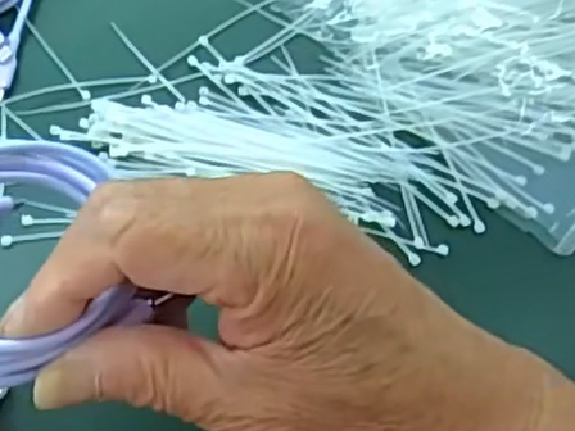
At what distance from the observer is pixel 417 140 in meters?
0.418

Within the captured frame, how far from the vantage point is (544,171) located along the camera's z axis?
418 millimetres

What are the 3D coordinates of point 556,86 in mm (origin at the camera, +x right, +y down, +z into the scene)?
(138, -67, 439)

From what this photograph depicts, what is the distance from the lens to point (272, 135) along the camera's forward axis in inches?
16.25

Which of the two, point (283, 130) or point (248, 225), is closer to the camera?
point (248, 225)

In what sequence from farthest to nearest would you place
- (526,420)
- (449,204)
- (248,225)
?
1. (449,204)
2. (526,420)
3. (248,225)

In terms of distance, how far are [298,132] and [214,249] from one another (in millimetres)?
213

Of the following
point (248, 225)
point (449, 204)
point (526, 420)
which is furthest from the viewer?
point (449, 204)

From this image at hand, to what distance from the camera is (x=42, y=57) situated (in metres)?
0.427

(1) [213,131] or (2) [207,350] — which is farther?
(1) [213,131]

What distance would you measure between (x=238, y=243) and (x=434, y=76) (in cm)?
24.9

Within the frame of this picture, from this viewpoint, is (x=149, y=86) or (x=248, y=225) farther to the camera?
(x=149, y=86)

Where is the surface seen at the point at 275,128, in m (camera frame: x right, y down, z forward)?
(-0.006, -0.043, 0.416)

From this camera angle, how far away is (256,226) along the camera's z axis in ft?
0.697

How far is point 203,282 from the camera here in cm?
21.2

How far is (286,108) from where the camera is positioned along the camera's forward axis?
42.3cm

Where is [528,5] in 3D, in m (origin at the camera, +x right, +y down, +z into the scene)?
(0.129, -0.113, 0.452)

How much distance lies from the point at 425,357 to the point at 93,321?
0.298ft

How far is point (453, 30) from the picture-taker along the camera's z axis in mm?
442

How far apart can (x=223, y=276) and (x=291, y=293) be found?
17 mm

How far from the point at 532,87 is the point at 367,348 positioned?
262 mm

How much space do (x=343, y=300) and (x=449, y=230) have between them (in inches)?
7.88

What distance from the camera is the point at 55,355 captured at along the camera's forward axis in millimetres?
231
